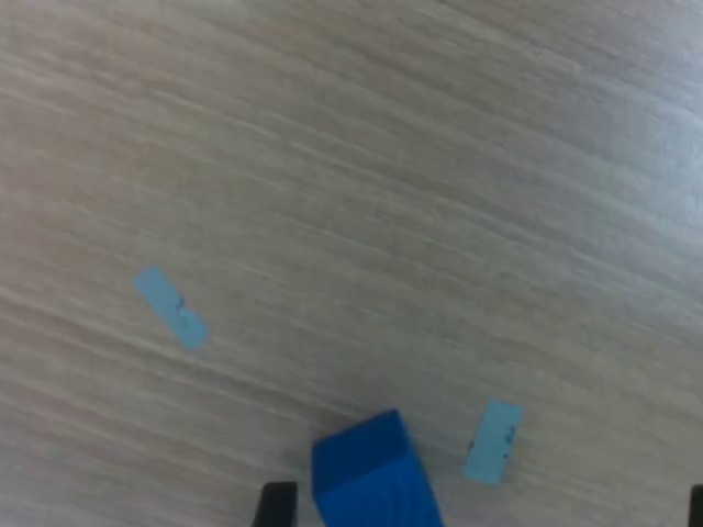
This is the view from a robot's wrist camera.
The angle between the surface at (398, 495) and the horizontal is 8 deg.
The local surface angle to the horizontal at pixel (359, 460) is 87 deg.
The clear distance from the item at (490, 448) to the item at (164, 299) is 7.7 cm.
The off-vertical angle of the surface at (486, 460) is 90 deg.
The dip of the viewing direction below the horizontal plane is 78 deg.
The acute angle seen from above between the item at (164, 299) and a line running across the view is 55 deg.
